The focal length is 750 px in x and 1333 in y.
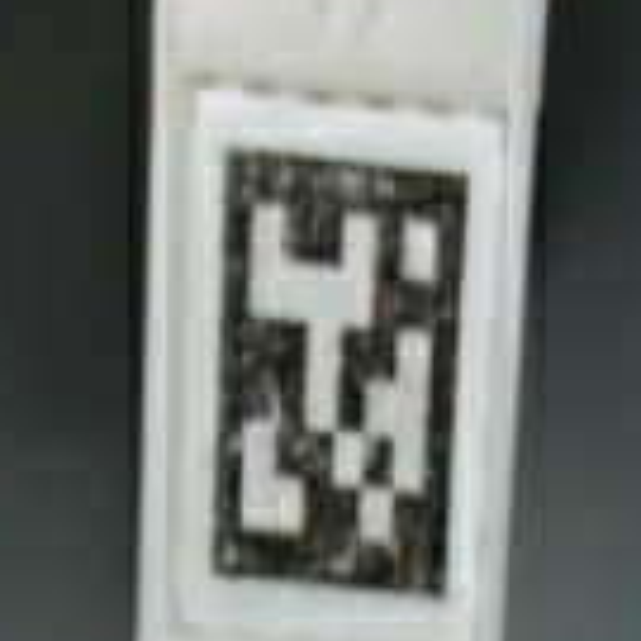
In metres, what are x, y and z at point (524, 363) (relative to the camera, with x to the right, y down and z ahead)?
(0.031, 0.004, 0.118)

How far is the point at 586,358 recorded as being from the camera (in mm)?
120

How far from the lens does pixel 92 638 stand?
11.0 cm

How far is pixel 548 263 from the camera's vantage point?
0.384ft

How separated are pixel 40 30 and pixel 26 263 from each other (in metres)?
0.018

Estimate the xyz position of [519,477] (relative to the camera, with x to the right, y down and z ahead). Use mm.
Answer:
(31, 14, 120)

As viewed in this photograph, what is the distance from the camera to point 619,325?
12.0cm

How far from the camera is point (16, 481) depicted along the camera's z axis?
0.106 meters

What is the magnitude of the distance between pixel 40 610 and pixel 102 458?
0.054ft

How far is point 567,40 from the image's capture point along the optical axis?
0.114 meters

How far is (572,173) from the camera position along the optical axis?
0.381 ft

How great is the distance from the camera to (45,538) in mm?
108

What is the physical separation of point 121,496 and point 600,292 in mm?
75

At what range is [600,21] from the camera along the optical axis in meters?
0.115

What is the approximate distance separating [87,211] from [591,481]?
0.081 meters

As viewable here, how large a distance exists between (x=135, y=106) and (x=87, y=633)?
45mm

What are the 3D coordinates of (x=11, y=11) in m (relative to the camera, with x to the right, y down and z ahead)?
(-0.042, -0.024, 0.100)
